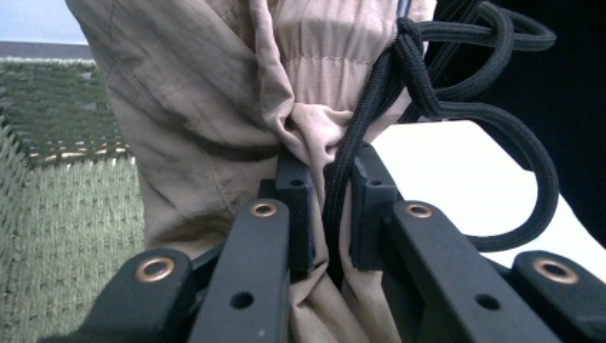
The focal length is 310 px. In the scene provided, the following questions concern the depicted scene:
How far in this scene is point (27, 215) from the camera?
10.97 inches

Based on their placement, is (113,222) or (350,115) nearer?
(350,115)

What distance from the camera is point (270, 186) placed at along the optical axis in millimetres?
93

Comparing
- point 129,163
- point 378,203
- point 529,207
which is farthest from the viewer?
point 529,207

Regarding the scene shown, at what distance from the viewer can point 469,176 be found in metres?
0.524

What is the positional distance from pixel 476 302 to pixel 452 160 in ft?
1.790

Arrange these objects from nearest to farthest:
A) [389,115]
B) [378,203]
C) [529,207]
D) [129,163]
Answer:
1. [378,203]
2. [389,115]
3. [129,163]
4. [529,207]

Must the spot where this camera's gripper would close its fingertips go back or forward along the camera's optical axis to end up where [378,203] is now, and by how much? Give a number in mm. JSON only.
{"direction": "back", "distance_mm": 23}

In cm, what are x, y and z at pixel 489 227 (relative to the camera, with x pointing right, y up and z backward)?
(27.3, -8.2, -45.2)

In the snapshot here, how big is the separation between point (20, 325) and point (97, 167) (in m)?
0.156

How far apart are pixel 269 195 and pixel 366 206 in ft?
0.090

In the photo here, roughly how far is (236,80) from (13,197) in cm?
29.4

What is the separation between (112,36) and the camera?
0.100 m

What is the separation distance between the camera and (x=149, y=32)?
0.323 feet

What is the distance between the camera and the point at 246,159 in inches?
4.70

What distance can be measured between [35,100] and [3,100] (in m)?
0.021

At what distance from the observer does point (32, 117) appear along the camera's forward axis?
0.958 feet

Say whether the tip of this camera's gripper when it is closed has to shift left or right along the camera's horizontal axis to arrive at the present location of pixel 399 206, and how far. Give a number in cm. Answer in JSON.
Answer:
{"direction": "right", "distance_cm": 2.0}

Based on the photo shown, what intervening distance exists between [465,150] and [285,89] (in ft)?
1.881

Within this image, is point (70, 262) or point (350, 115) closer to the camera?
point (350, 115)

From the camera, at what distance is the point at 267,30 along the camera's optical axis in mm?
93

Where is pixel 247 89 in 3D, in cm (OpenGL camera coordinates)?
(-1.9, 2.8, -10.5)

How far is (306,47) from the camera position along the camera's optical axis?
9.6cm

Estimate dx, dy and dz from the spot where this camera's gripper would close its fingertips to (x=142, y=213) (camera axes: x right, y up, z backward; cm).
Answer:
(-16.6, -4.7, -20.1)

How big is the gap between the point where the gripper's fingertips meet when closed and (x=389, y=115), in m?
0.031

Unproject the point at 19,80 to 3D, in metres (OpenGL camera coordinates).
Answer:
(-0.248, 0.080, -0.269)

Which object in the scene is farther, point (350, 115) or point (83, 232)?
point (83, 232)
